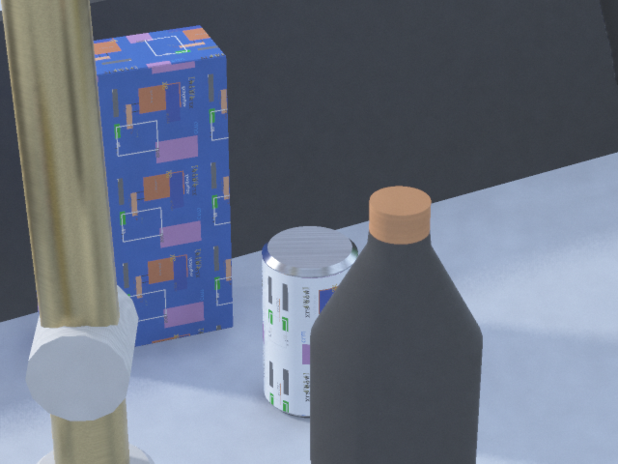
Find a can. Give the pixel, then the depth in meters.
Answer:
(295, 304), 1.170 meters

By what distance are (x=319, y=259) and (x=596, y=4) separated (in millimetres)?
578

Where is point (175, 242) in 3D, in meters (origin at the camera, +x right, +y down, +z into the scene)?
(-0.098, 0.007, 1.267)

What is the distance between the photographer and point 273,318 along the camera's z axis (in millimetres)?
1187

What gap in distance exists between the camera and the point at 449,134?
1.61 meters

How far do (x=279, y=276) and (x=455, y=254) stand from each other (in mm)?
288

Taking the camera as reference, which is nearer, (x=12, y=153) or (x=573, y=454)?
(x=573, y=454)

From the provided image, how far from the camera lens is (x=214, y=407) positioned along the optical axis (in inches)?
48.45

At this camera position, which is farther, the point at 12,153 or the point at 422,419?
the point at 12,153

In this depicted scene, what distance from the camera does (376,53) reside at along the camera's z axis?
60.11 inches

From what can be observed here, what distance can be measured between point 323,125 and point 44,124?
1.948 feet

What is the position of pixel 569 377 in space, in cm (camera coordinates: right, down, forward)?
(18.9, 10.6, 126.3)

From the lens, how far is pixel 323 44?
149.5 cm

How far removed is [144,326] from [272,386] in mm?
129

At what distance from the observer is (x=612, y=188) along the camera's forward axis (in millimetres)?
1517

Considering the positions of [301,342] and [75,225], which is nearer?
[75,225]

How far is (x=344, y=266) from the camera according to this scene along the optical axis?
116.7 centimetres

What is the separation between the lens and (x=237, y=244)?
154.3cm
